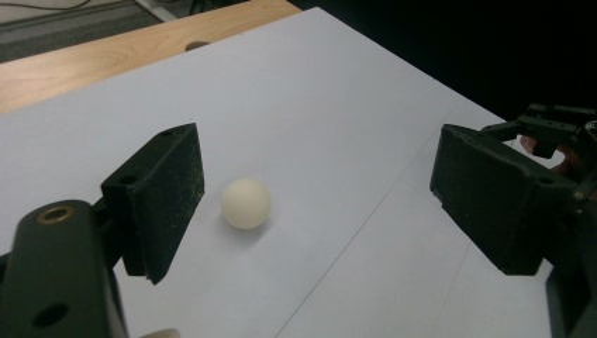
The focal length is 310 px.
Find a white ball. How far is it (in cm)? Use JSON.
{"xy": [245, 199], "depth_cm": 23.4}
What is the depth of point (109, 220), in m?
0.071
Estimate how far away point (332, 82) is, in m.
0.421
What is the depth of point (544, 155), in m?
0.332
